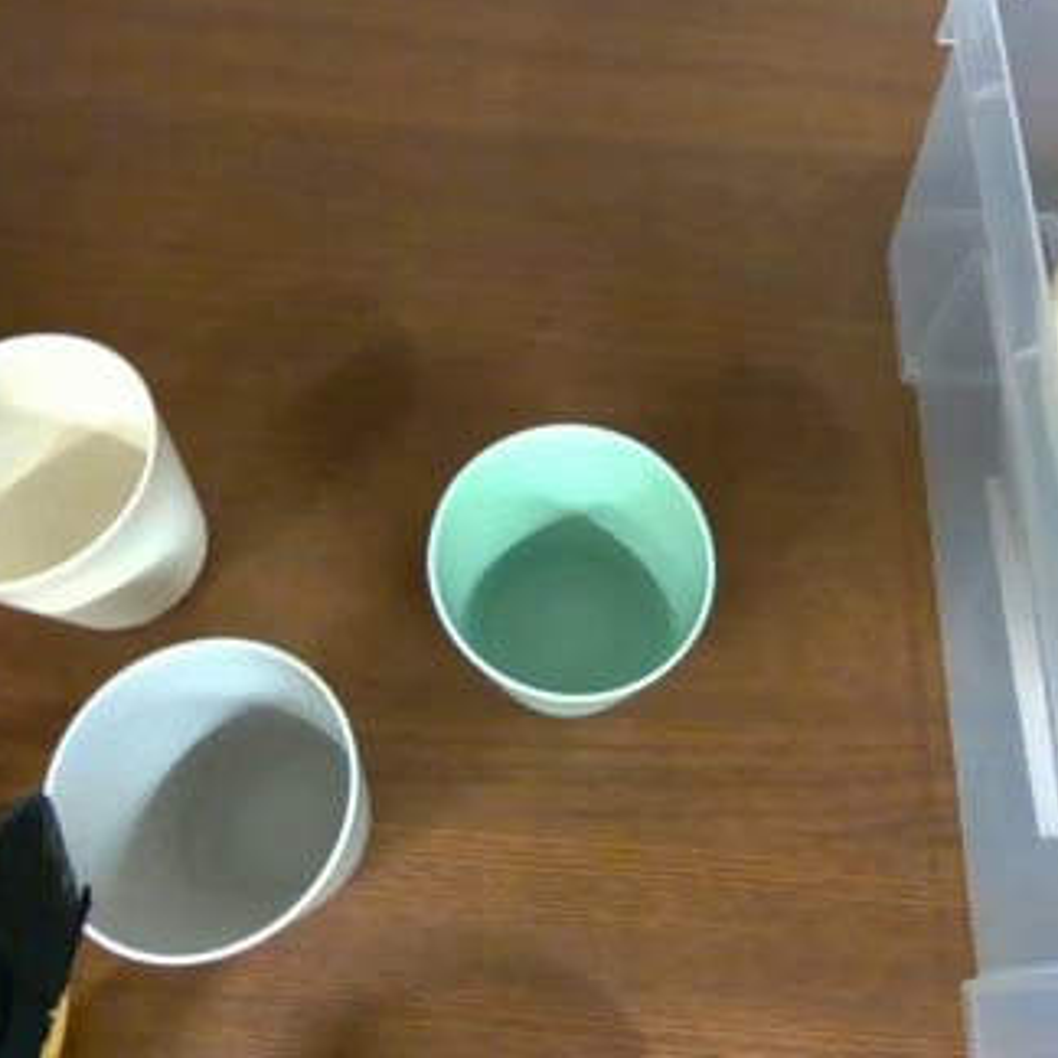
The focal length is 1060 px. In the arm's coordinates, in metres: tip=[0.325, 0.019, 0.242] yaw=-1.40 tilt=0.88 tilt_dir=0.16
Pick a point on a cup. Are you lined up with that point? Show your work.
Cup: at (40, 514)
Where the gripper would land if lowered vertically: (571, 924)
Offset right in the image ≈ -0.170 m
Offset up in the image ≈ 0.116 m
Image right, in the arm's axes = (cos(yaw), sin(yaw)) = (cos(-1.40), sin(-1.40)) = (0.170, -0.985)
Image up, in the arm's axes = (-sin(yaw), cos(yaw)) = (0.985, 0.170)
Move = offset right × image right + offset up × image up = -0.170 × (0.170, -0.985) + 0.116 × (0.985, 0.170) = (0.085, 0.187) m
Target = tip + move = (0.325, 0.019) + (0.085, 0.187) = (0.410, 0.206) m
Length of the move = √(0.085² + 0.187²) = 0.205 m
Lined up (within 0.02 m)? 0.205 ≥ 0.02, so no
